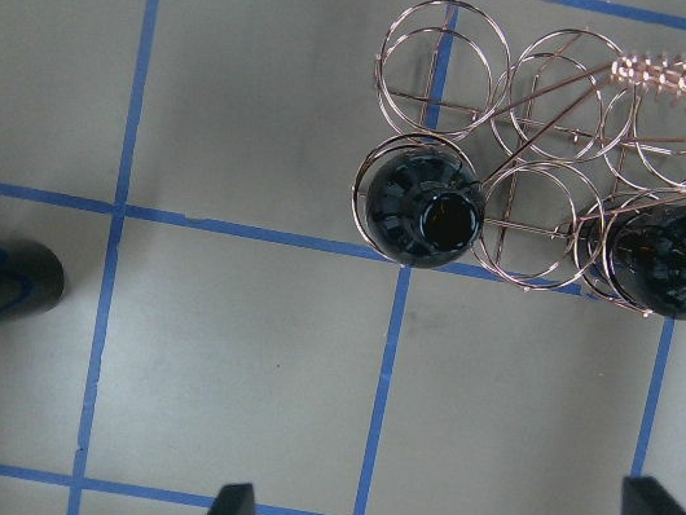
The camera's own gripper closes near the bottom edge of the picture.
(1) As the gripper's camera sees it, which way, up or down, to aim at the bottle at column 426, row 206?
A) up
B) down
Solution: A) up
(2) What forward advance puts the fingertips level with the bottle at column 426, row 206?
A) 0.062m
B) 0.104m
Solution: B) 0.104m
